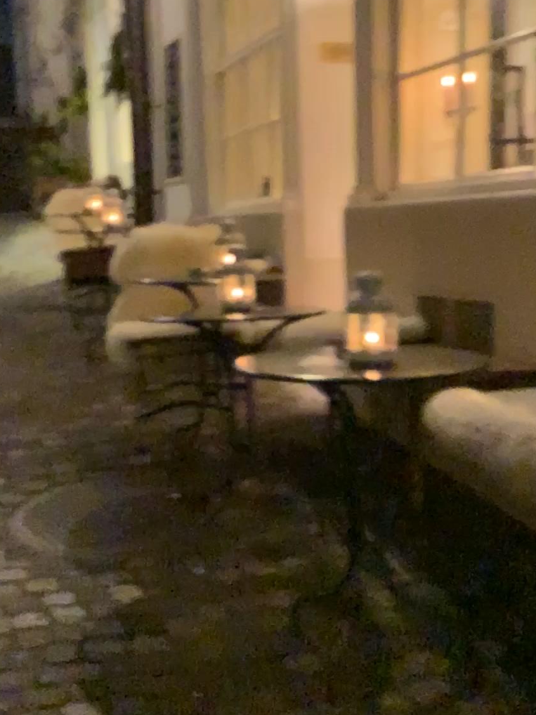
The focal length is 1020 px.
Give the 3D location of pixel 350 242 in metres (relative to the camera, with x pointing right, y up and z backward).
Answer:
(0.34, 0.48, -4.26)

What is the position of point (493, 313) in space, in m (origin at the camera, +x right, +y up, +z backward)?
(0.72, 0.14, -3.30)

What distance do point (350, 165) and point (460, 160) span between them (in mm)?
642

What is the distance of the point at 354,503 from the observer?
246 cm

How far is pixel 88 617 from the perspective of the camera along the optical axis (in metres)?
2.73

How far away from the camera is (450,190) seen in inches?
139

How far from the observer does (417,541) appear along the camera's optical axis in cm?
315

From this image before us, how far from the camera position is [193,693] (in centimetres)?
238

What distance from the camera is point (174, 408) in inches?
182

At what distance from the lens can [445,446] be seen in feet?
8.83

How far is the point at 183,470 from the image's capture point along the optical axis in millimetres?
3873

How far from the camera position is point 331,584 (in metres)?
2.90

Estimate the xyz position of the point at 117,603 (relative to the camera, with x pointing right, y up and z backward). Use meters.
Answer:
(-0.42, -0.68, -2.83)
